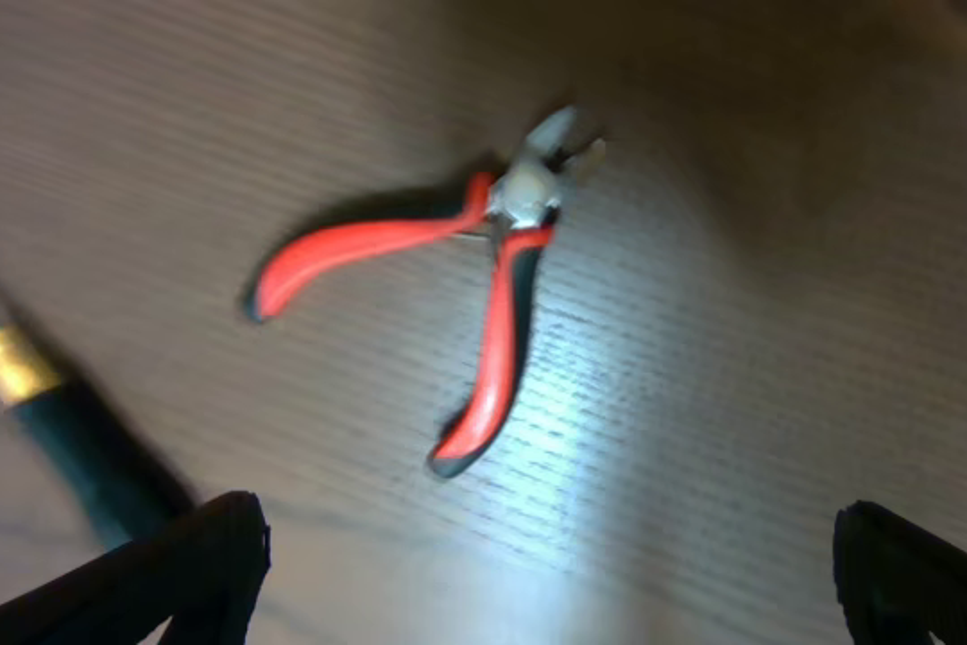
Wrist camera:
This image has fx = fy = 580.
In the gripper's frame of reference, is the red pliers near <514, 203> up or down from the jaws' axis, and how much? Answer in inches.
1.4 inches up
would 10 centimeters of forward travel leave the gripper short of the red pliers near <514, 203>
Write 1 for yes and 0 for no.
0
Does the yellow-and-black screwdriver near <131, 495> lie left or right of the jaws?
left
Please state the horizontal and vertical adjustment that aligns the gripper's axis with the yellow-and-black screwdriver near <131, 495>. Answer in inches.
5.3 inches left, 2.3 inches down
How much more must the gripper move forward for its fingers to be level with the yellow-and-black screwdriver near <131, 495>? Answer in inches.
2.8 inches
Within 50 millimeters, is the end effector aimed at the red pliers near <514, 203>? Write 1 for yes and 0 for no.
1
